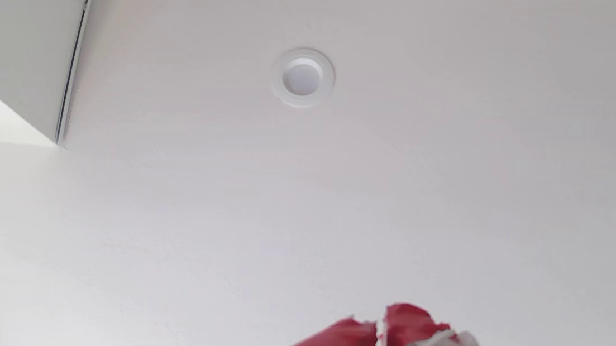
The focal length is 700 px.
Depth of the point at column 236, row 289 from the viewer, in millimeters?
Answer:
About 1134 millimeters
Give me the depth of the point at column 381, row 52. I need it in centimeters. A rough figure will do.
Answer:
About 120 centimeters
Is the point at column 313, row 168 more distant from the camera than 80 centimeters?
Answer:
Yes
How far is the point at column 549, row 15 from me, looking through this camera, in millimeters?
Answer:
About 1199 millimeters
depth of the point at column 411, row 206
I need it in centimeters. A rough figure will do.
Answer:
About 114 centimeters
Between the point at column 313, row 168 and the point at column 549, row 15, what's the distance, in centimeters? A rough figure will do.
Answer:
About 53 centimeters
